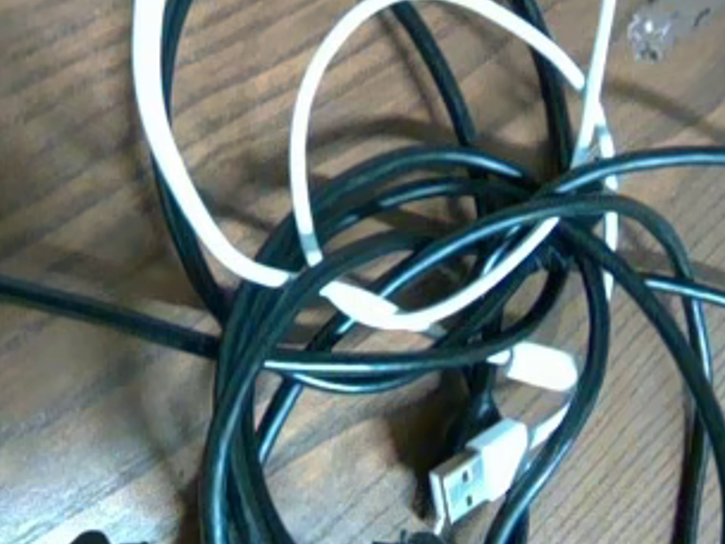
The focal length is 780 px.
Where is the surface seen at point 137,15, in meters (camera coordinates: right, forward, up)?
(-0.047, 0.159, 0.053)

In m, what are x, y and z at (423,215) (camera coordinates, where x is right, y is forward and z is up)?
(0.014, 0.192, 0.013)

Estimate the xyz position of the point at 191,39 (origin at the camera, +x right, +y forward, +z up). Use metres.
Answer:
(-0.037, 0.166, 0.050)

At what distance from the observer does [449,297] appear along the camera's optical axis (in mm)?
174

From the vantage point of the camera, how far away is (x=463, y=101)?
19.6 cm

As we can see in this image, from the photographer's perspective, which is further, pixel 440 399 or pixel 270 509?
pixel 440 399

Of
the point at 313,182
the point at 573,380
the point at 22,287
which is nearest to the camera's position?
the point at 22,287

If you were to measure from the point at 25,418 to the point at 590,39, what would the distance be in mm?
180

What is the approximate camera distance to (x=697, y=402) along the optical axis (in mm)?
217

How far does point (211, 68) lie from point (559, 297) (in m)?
0.108

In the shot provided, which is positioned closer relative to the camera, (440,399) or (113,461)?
(113,461)

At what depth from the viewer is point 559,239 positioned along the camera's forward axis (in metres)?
0.194

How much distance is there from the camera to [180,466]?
15.5cm

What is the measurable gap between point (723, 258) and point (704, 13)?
75 mm

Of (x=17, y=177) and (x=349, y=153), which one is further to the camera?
(x=349, y=153)

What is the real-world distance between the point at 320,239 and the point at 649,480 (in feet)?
0.407

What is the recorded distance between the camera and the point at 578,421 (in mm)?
190

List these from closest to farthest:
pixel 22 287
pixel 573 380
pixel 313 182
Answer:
pixel 22 287 < pixel 313 182 < pixel 573 380

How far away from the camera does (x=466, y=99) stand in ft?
0.666

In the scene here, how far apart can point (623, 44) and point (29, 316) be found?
181mm

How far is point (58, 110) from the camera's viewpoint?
14.9 cm

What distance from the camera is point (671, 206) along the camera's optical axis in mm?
239

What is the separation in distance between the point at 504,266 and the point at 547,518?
7.1 centimetres
